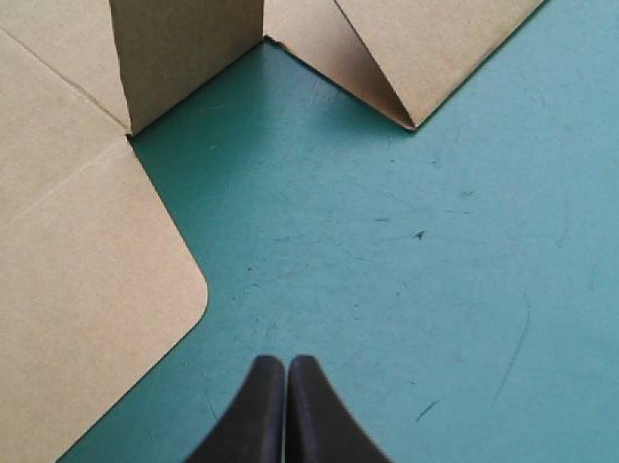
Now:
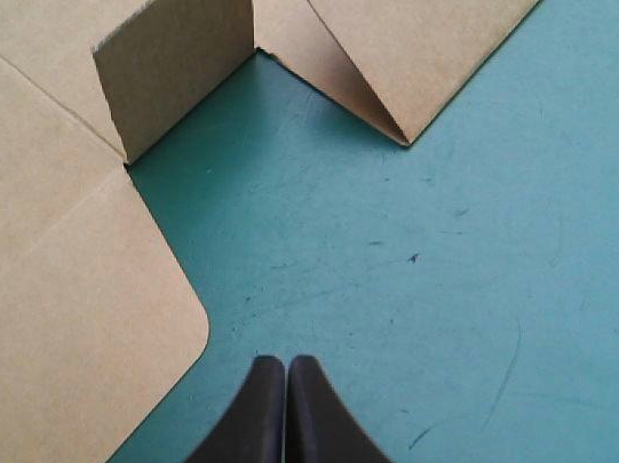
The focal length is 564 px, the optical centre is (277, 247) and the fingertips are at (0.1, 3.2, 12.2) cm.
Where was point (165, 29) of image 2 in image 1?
out of view
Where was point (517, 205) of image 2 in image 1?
[523, 188]
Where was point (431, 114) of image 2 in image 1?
[437, 102]
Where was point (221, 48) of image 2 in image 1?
[232, 26]
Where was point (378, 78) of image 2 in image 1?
[386, 59]
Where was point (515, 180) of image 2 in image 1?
[520, 165]
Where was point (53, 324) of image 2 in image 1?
[43, 285]
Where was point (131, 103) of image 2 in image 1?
[141, 64]
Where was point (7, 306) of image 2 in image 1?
out of view
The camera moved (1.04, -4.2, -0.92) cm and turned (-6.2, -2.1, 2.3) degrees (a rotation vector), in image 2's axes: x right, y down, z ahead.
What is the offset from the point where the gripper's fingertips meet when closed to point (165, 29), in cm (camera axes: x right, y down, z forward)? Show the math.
Same point in image 1: out of view, so can't triangulate
Depth by eye ~ 23.6 cm
Right of the camera = (x - centre x) * depth / focal length = (165 - 277) * 23.6 / 564 = -4.7 cm
Down from the camera = (y - centre y) * depth / focal length = (29 - 247) * 23.6 / 564 = -9.1 cm
Offset = (right, down, depth) - fingertips = (-4.7, -9.1, 23.6) - (0.1, 3.2, 12.2) = (-4.8, -12.3, 11.4) cm
Between the fingers? no
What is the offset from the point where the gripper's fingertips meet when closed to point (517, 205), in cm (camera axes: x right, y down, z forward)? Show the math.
Same point in image 1: (523, 188)
Lens distortion: small
Without the rotation = (523, 188) rotated by (6.2, 2.1, -2.3) degrees = (549, 113)
Shift in y = 113 - 205 = -92 px
Pixels from centre = 113 - 247 = -134 px
Depth = (focal length * move down - pixels from centre * move ahead) / shift = (564 * (-4.2) - (-134) * (-0.92)) / (-92) = (-2368.8 - 123.28) / (-92) = -2492.08 / (-92) = 27.1 cm
Right of the camera = (x - centre x) * depth / focal length = (517 - 277) * 27.1 / 564 = 11.5 cm
Down from the camera = (y - centre y) * depth / focal length = (205 - 247) * 27.1 / 564 = -2.0 cm
Offset = (right, down, depth) - fingertips = (11.5, -2.0, 27.1) - (0.1, 3.2, 12.2) = (11.4, -5.2, 14.9) cm
Between the fingers? no
